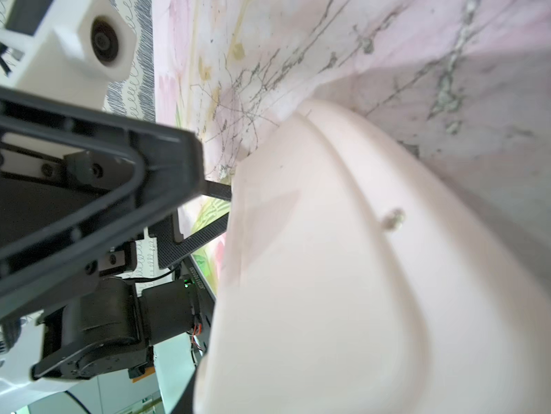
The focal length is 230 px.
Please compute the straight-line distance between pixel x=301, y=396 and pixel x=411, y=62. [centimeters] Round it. 11 centimeters
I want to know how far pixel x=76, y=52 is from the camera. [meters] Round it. 0.10 meters
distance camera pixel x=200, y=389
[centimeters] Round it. 6 centimeters
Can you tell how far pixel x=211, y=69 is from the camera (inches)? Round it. 9 inches
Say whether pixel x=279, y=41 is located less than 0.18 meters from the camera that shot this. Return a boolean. true
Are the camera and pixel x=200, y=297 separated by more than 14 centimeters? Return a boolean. true
